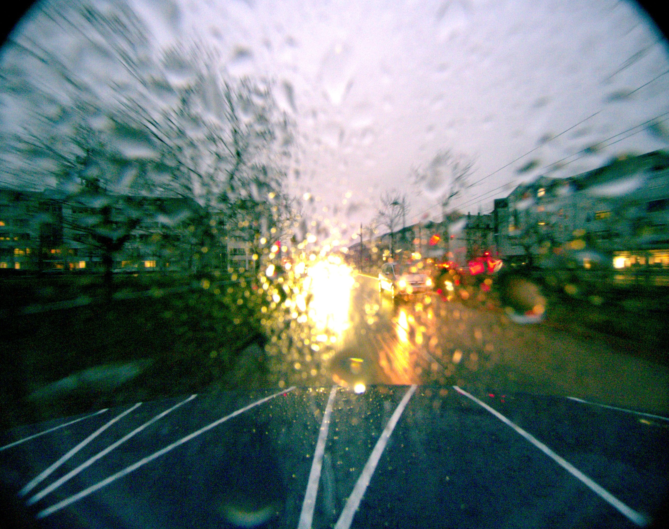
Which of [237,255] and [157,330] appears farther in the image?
[237,255]

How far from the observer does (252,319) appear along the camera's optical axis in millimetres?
6838

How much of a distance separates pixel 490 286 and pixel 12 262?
9593 centimetres

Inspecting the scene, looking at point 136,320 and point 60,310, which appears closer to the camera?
point 136,320

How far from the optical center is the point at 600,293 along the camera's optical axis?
10572 mm

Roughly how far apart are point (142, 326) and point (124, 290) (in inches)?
485

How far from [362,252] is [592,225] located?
38466mm

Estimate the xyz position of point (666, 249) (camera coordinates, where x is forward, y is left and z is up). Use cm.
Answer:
(3136, -4410, 241)

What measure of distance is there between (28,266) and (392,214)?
92.4 metres

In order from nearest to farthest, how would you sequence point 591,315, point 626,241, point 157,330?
point 157,330
point 591,315
point 626,241

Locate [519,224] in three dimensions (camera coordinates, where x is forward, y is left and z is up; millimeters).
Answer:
(49747, -38877, 8983)

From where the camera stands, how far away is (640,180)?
33378 millimetres

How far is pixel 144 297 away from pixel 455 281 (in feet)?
65.7

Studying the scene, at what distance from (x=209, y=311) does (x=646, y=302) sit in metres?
15.0

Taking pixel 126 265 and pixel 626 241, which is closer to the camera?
pixel 626 241

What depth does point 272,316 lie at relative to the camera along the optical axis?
7.30 metres

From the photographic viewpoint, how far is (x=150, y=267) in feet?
216

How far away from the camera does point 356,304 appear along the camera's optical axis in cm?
979

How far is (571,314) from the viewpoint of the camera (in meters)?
6.45

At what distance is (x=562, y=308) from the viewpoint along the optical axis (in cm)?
727

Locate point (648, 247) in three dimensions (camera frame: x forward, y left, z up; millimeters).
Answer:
(32743, -43650, 2780)

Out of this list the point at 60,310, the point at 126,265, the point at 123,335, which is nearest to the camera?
the point at 123,335

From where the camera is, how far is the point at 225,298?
1073cm
